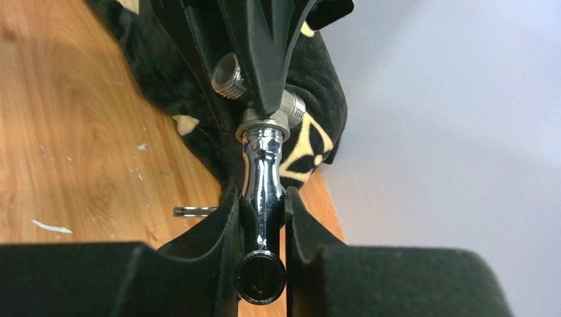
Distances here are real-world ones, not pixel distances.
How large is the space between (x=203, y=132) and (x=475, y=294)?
0.409 metres

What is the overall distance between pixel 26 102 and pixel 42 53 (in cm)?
6.7

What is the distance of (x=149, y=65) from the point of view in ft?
1.234

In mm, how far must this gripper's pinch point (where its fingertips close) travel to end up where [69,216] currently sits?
249

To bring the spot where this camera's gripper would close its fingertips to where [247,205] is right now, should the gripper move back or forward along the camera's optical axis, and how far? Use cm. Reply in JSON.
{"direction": "back", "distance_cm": 2.9}

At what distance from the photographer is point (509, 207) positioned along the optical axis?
1.780ft

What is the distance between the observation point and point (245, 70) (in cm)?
12.0

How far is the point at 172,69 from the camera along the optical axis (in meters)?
0.374

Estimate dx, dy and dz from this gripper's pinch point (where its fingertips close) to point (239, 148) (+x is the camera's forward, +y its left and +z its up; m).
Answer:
(0.254, 0.048, 0.032)

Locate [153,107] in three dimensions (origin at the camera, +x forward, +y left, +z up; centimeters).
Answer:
(40.8, 17.9, 7.1)

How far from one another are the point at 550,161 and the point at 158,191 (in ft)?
2.169

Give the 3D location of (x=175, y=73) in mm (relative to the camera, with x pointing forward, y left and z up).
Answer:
(376, 135, 110)

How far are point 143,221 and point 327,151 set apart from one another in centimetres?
27.3

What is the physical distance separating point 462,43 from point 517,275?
46.4 centimetres

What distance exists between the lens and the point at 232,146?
411 millimetres

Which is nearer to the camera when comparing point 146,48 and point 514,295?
point 146,48

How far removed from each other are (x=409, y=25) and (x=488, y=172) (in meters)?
0.343

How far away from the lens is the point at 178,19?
13.5 centimetres

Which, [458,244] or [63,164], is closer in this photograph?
[63,164]

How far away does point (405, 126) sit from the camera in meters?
0.630

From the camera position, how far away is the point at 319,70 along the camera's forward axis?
1.437 feet

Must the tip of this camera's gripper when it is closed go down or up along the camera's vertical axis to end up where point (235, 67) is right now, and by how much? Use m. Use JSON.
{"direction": "up", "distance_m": 0.058}

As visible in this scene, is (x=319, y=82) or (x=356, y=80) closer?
(x=319, y=82)

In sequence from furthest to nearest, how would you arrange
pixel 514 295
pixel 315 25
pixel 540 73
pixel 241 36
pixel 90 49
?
pixel 514 295 > pixel 540 73 > pixel 90 49 > pixel 315 25 > pixel 241 36

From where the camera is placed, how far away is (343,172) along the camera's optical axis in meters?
0.723

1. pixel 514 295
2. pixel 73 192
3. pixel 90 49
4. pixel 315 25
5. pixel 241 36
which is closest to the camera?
pixel 241 36

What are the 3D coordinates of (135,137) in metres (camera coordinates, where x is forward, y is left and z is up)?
(0.370, 0.186, 0.025)
